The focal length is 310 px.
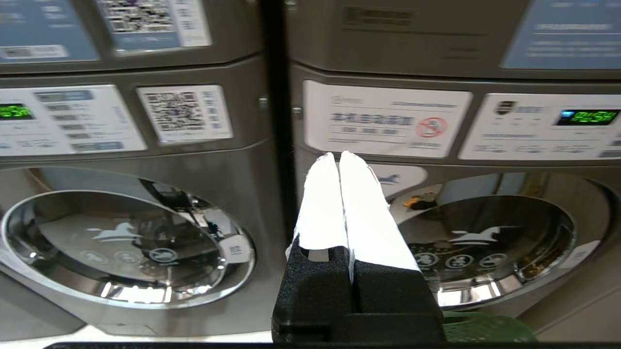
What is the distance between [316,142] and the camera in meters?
0.42

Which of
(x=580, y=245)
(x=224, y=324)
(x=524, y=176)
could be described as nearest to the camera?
(x=524, y=176)

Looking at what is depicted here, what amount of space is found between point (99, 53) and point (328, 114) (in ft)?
0.84

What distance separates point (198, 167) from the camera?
0.47 meters

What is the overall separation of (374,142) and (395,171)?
6.3 cm

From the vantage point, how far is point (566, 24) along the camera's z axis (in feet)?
0.95

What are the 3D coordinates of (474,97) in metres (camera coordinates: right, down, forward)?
(0.182, -0.085, 0.353)

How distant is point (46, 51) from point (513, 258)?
0.83 m

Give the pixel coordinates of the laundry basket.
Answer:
[485, 332]

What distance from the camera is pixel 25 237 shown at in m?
0.61

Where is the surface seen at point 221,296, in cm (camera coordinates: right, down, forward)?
(-22.9, 30.9, 79.0)

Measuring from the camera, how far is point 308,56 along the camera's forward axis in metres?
0.34

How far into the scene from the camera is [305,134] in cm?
42.4

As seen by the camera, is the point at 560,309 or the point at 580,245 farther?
the point at 560,309

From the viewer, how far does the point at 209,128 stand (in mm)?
422

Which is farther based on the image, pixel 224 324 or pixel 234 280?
pixel 224 324

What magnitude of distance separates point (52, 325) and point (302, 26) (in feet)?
3.90

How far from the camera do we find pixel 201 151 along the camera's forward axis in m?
0.45
